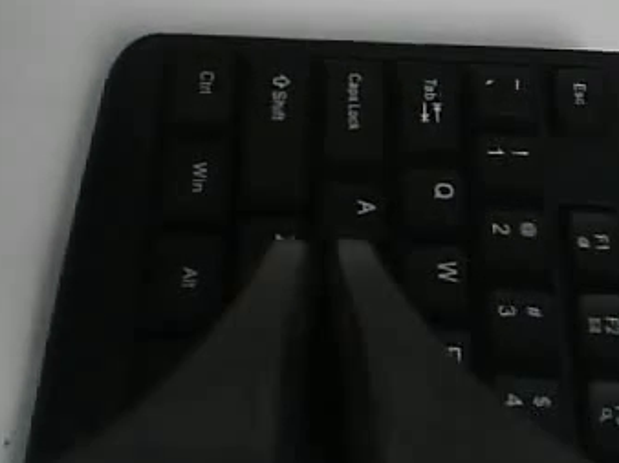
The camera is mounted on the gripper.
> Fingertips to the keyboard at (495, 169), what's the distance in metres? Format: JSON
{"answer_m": 0.108}
